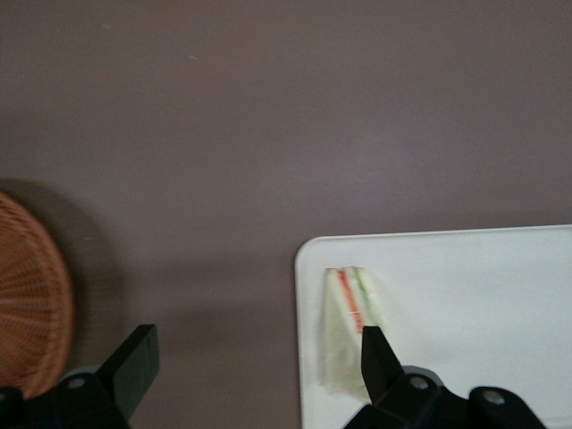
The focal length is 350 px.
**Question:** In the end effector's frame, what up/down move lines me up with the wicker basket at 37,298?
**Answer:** 78 mm down

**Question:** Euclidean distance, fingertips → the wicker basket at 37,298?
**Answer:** 366 mm

